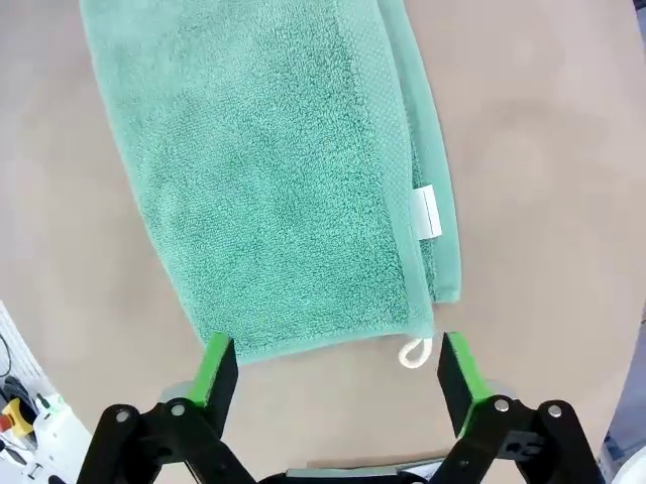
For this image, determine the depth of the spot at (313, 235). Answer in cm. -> Somewhere near 20.8 centimeters.
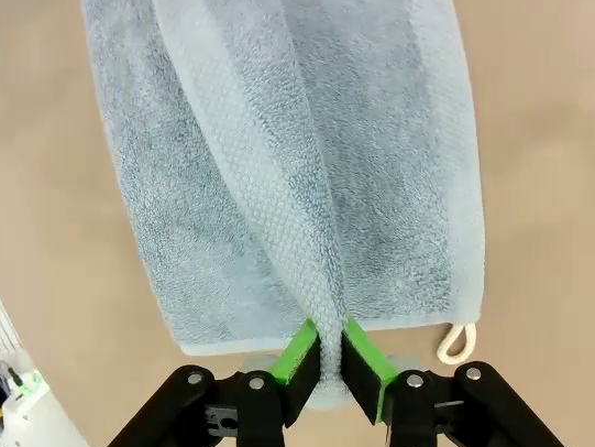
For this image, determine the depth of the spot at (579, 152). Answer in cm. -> Somewhere near 15.8 centimeters.
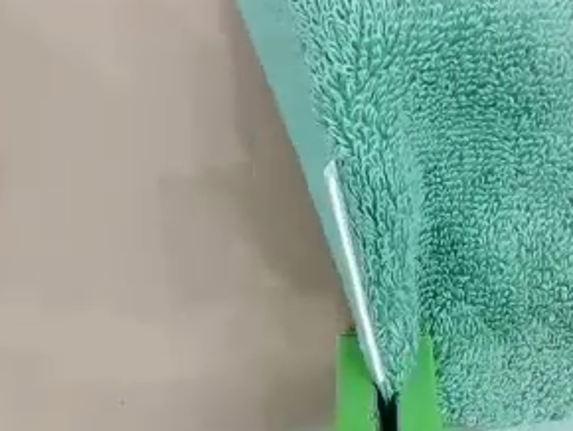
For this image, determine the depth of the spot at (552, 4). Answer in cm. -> Somewhere near 12.1 centimeters.
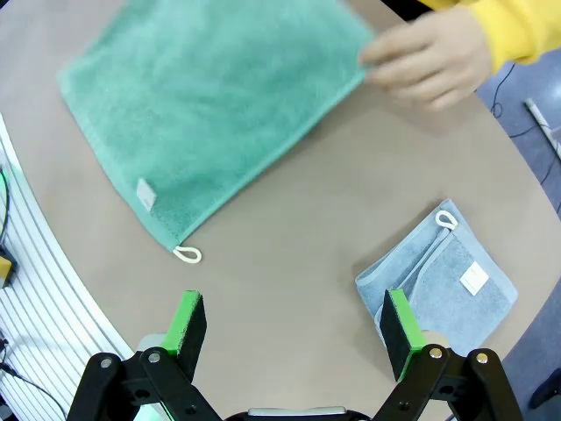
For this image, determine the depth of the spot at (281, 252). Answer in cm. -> Somewhere near 37.0 centimeters.
